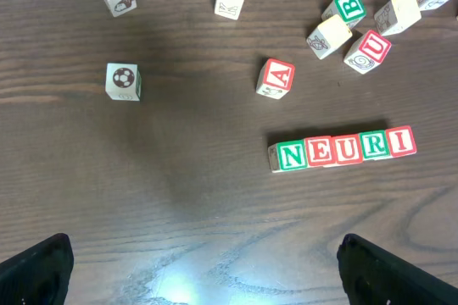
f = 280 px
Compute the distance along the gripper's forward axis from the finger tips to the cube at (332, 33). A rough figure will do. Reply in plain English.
In the gripper's forward direction, the gap from the tips to the cube at (332, 33) measures 25 cm.
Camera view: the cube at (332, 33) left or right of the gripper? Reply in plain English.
To reach the cube at (332, 33), the hand has to go right.
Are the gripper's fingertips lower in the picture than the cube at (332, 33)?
Yes.
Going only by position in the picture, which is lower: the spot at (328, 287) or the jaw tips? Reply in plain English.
The spot at (328, 287) is lower in the picture.
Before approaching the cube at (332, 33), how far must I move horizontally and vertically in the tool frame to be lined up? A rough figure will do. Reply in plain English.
In the gripper's own frame, pointing the fingers straight at the cube at (332, 33) calls for a shift of 14 cm to the right and 6 cm up.
